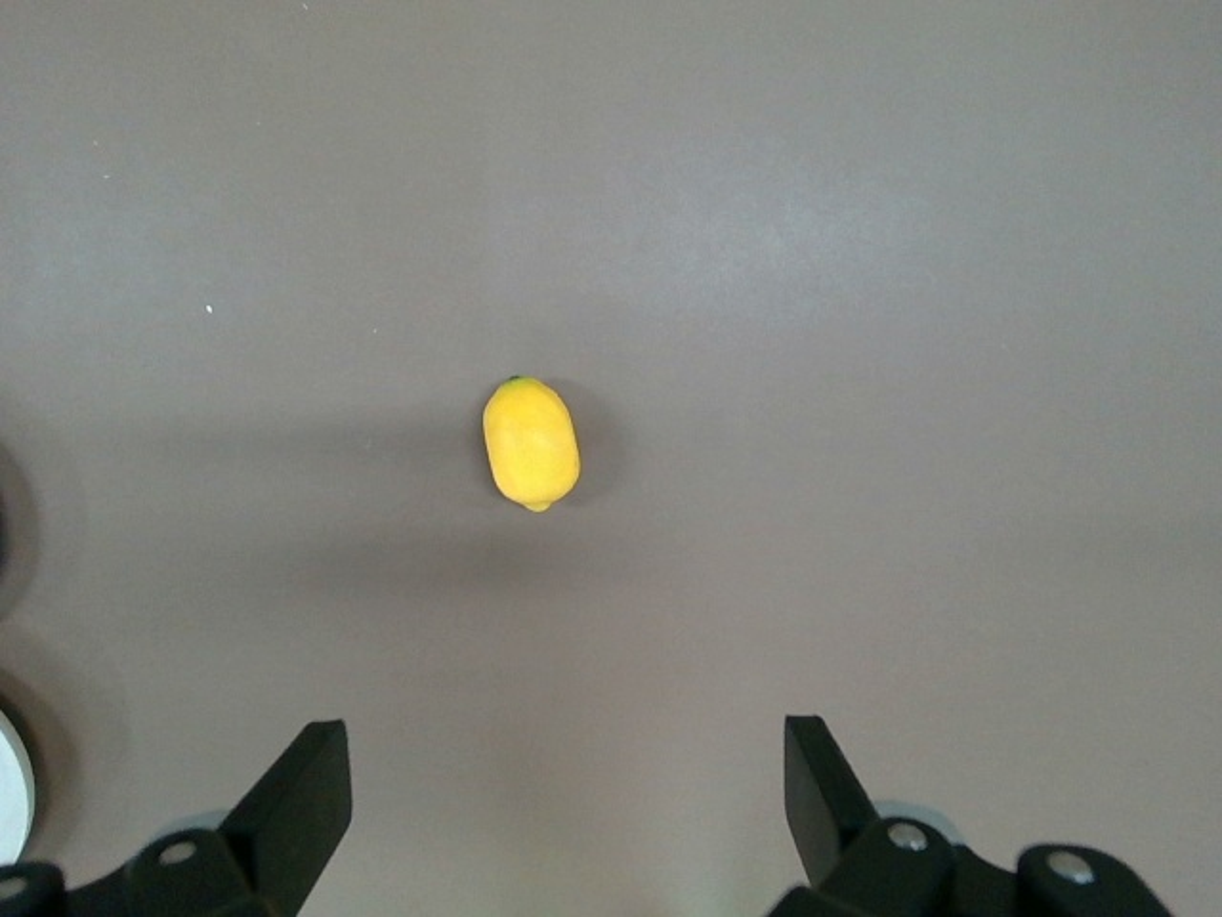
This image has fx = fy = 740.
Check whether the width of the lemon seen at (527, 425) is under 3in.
Yes.
